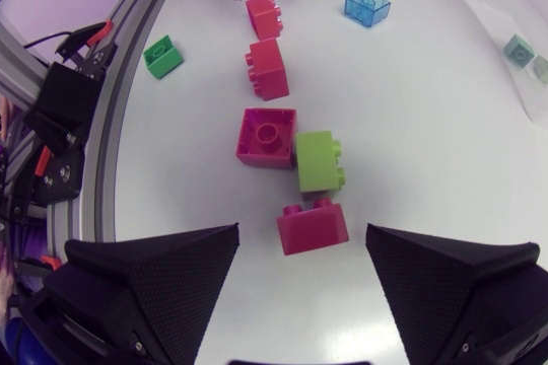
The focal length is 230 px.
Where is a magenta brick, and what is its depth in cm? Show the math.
Pixel: (312, 225)
Edge pixels: (279, 233), (343, 217)
Apparent span = sqrt((343 - 279)^2 + (233 - 217)^2) = 66 px
Real span: about 3.2 cm
Depth = focal length * real span / apparent span = 230 * 3.2 / 66 = 11.2 cm
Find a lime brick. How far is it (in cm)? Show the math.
Pixel: (320, 160)
Edge pixels: (317, 131), (322, 190)
Apparent span = sqrt((322 - 317)^2 + (190 - 131)^2) = 59 px
Real span: about 3.2 cm
Depth = focal length * real span / apparent span = 230 * 3.2 / 59 = 12.5 cm
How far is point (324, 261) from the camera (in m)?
0.132
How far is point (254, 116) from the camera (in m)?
0.139
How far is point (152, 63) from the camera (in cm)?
15.5
